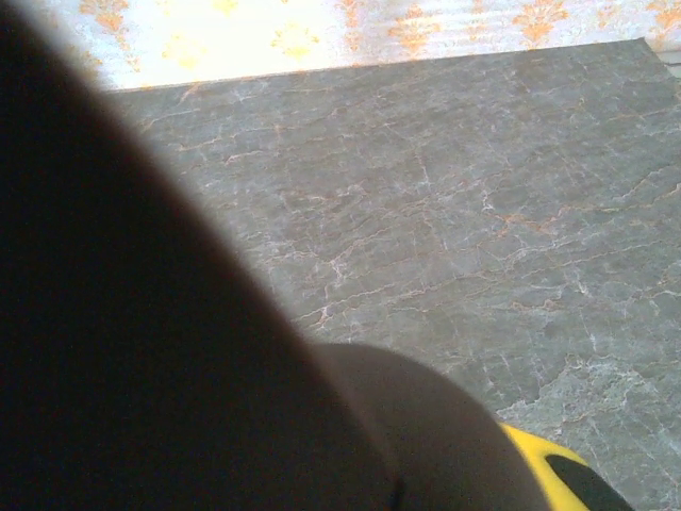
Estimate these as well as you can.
nearer to lens (the surface at [594, 413] / the surface at [640, 59]) - the surface at [594, 413]
distance camera to the surface at [299, 153] - 43 cm
direct distance the surface at [594, 413]–the surface at [186, 109] - 51 cm
true distance the surface at [383, 231] to the surface at [401, 306] - 7 cm
